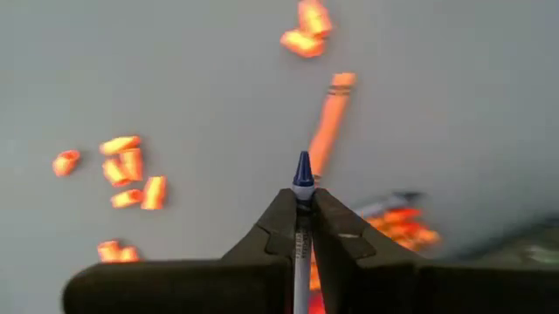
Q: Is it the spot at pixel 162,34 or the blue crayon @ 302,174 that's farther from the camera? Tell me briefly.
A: the spot at pixel 162,34
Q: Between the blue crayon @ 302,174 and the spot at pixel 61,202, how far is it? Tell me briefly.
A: Best guess: 23.5 centimetres.
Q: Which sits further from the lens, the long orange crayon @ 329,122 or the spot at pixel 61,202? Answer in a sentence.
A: The farther one is the spot at pixel 61,202.
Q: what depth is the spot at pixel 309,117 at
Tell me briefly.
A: Somewhere near 19.0 centimetres.
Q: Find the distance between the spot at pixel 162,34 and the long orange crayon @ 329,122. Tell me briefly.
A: Roughly 13.9 centimetres.
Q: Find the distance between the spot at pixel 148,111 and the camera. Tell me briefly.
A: Approximately 21.5 centimetres.
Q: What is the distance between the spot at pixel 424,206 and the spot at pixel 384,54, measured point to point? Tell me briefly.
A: Looks like 9.9 centimetres.
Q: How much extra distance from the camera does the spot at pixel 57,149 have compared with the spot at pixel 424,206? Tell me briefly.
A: 5.5 centimetres more distance.
